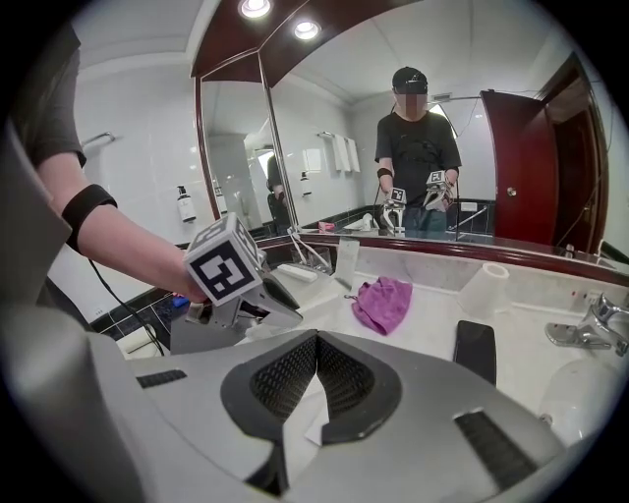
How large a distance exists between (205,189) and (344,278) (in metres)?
0.762

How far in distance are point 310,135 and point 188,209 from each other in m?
1.078

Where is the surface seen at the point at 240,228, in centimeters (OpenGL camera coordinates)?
(-9.1, 3.2, -16.4)

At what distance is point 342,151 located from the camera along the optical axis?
1218mm

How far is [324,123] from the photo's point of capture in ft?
3.667

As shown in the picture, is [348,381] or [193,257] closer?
[348,381]

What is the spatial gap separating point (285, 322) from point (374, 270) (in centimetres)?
34.0

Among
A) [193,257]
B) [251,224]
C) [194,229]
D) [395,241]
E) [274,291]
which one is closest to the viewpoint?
[193,257]

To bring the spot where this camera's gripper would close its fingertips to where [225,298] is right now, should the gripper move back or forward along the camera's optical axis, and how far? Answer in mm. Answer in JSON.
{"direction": "forward", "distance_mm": 40}

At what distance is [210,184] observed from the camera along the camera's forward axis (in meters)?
0.600

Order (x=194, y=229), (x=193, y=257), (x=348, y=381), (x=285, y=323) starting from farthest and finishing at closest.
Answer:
(x=194, y=229) → (x=285, y=323) → (x=193, y=257) → (x=348, y=381)

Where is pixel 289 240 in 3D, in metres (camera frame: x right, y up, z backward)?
(-0.126, 0.071, -0.688)

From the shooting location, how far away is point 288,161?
931 millimetres

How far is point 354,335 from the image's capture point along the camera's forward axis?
280mm

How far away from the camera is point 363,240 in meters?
0.445

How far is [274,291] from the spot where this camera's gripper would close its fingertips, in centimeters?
16.6

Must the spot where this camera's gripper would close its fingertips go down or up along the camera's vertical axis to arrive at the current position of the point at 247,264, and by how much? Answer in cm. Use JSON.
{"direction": "up", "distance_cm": 4.3}

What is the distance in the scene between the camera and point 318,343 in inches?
3.76

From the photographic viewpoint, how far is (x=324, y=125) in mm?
1121

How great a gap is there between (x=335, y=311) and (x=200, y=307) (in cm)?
29.1

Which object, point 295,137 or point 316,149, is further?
point 316,149

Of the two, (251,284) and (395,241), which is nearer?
(251,284)

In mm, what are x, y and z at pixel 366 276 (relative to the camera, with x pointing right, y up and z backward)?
(165, -71, -474)

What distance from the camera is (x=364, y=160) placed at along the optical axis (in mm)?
1499

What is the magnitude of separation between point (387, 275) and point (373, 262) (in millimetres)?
58

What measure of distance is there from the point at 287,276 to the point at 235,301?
332 mm

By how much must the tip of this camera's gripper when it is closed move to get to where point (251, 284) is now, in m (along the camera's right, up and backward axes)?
(-0.064, 0.021, -0.045)
